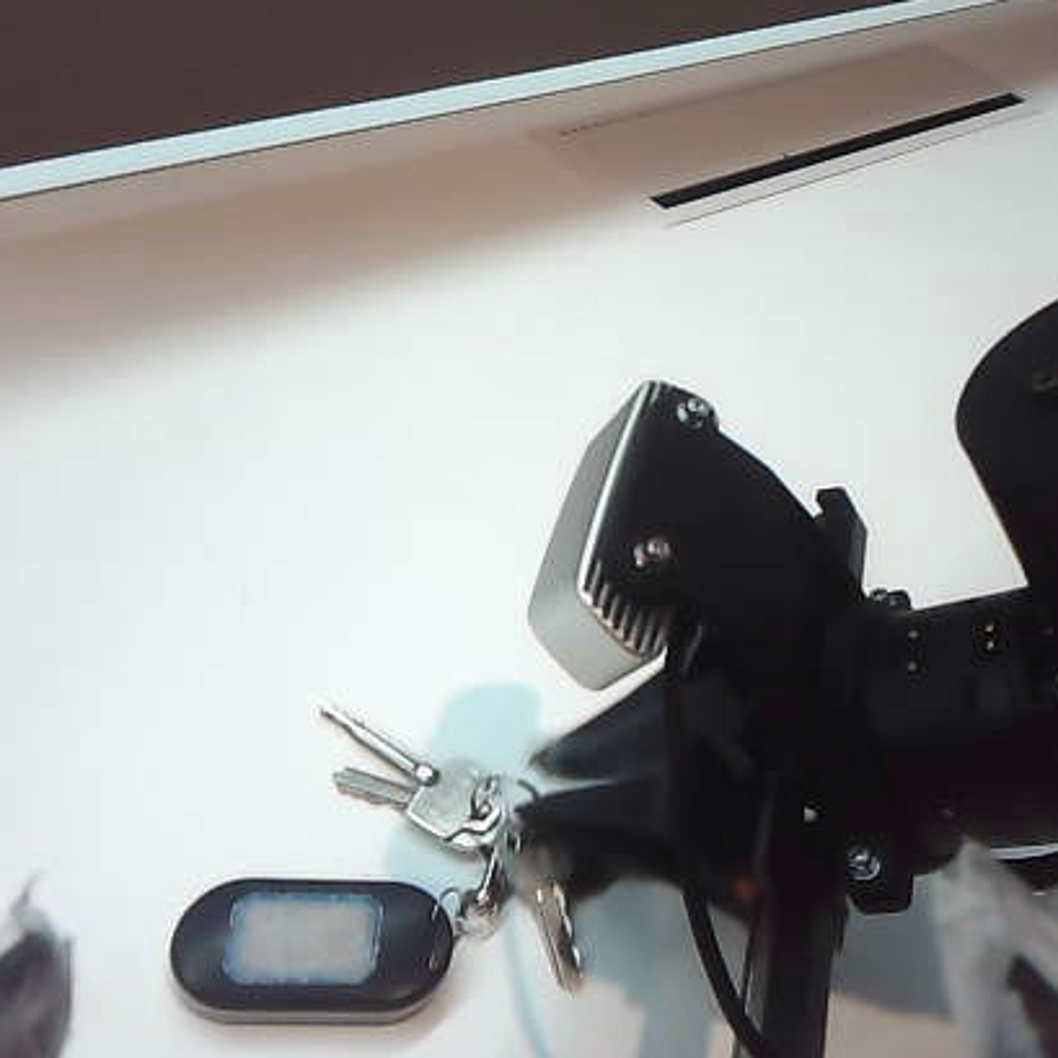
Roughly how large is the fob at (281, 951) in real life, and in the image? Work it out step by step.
True span ~ 6.8 cm
Opposite edges: (172, 951), (451, 951)
Span in pixels = 451 - 172 = 279 px
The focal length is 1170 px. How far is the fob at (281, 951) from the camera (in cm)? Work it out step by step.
Distance = focal length * true span / span in pixels = 1170 * 6.8 / 279 = 28.5 cm
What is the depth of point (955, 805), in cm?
25.1
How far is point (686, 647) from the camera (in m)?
0.248
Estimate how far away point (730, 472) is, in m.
0.255
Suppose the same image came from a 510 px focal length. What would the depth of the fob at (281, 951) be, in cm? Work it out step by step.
Distance = focal length * true span / span in pixels = 510 * 6.8 / 279 = 12.4 cm
